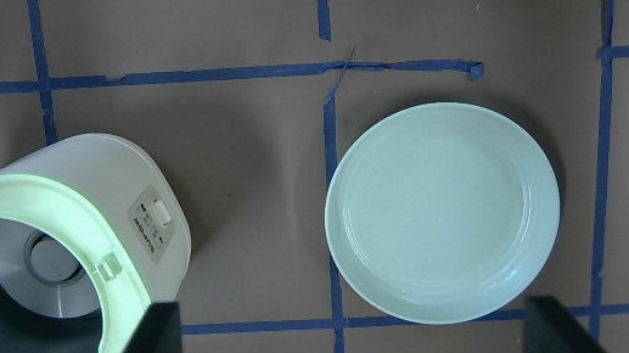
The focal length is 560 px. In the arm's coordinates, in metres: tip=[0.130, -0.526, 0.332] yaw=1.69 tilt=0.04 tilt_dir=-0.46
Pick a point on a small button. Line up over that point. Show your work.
Small button: pixel (157, 218)
Where the gripper would land: (329, 126)
Error right in the image ≈ -0.132 m
Error up in the image ≈ -0.056 m
Image right, in the arm's axes = (cos(yaw), sin(yaw)) = (cos(1.69), sin(1.69)) = (-0.119, 0.993)
Image up, in the arm's axes = (-sin(yaw), cos(yaw)) = (-0.993, -0.119)
Move = error right * image right + error up * image up = -0.132 * (-0.119, 0.993) + (-0.056) * (-0.993, -0.119) = (0.071, -0.124) m
Goal = tip + move = (0.130, -0.526) + (0.071, -0.124) = (0.201, -0.650) m
Distance to move = sqrt(0.071^2 + (-0.124)^2) = 0.143 m
Lined up before the move (within 0.02 m)? 0.143 >= 0.02, so no
